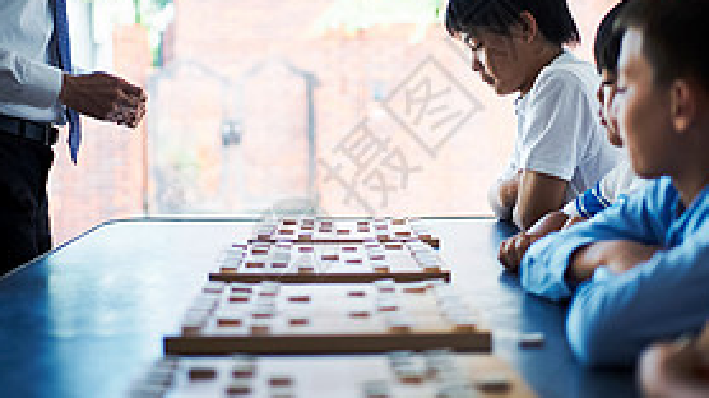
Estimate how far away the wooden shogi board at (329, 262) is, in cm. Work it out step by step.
Opposite edges: (215, 262), (444, 262)
Physical size ≈ 32.8 cm
Size in the image = 444 - 215 = 229 px
Focal length ≈ 1020 px
Depth = focal length · physical size / size in the image = 1020 · 32.8 / 229 = 146.1 cm
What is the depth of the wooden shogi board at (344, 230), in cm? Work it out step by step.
Opposite edges: (253, 231), (437, 235)
Physical size ≈ 32.8 cm
Size in the image = √((437 - 253)² + (235 - 231)²) = 184 px
Depth = focal length · physical size / size in the image = 1020 · 32.8 / 184 = 181.8 cm
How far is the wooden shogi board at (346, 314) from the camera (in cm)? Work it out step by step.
Opposite edges: (164, 336), (491, 336)
Physical size ≈ 34.7 cm
Size in the image = 491 - 164 = 327 px
Depth = focal length · physical size / size in the image = 1020 · 34.7 / 327 = 108.2 cm
